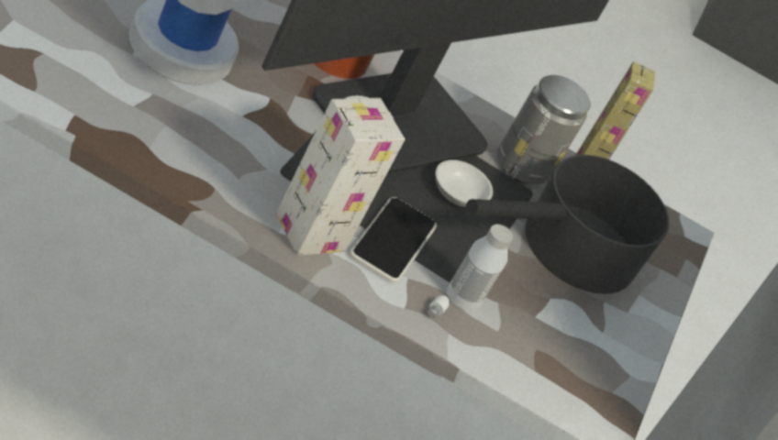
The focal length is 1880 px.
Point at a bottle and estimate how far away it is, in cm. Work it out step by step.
Pixel: (480, 269)
Endpoints: (465, 257), (497, 276)
Size in pixels = sqrt((497 - 465)**2 + (276 - 257)**2) = 37 px
Real size ~ 4.6 cm
Depth = focal length * real size / size in pixels = 1880 * 4.6 / 37 = 233.7 cm
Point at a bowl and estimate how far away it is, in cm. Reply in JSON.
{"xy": [461, 182], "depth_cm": 253.9}
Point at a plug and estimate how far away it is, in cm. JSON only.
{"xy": [438, 306], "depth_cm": 232.6}
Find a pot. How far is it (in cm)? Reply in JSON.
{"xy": [598, 207], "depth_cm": 259.8}
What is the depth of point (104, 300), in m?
2.993
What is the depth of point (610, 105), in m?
2.571
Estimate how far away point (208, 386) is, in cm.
294.9
